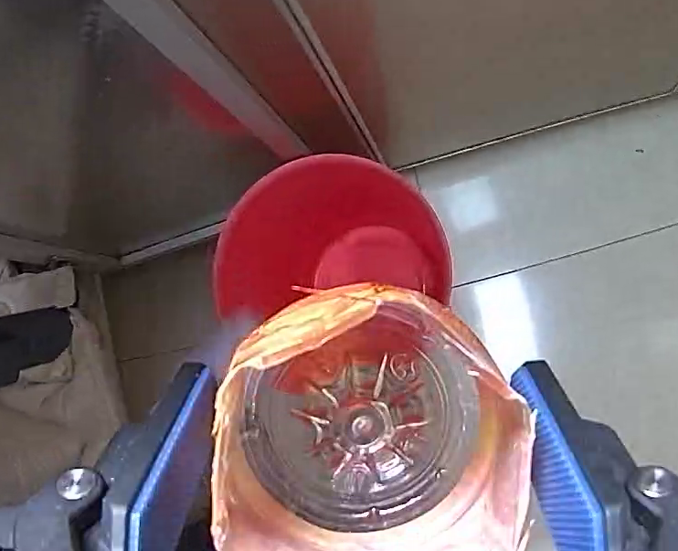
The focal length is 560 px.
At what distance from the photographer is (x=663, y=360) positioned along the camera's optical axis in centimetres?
60.8

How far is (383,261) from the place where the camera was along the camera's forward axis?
0.597 meters

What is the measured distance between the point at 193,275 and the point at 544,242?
46.1 centimetres

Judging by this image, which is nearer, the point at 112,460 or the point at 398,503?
the point at 112,460

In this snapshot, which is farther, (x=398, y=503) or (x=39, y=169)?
(x=39, y=169)

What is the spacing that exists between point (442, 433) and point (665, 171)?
2.181ft

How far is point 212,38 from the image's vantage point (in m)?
0.293

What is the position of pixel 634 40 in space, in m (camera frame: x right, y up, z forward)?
(0.266, 0.208, 0.419)

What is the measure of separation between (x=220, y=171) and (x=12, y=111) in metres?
0.240

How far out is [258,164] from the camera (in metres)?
0.529

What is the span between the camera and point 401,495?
0.353 ft

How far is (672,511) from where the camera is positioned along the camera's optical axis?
66mm

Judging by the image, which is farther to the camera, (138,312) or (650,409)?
(138,312)

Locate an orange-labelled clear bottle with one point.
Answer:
[372, 455]

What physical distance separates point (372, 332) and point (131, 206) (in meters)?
0.503

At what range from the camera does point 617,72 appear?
49.4 centimetres

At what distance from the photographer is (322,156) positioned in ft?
1.655

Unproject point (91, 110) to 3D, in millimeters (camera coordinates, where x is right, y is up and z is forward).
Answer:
(-168, 108, 337)
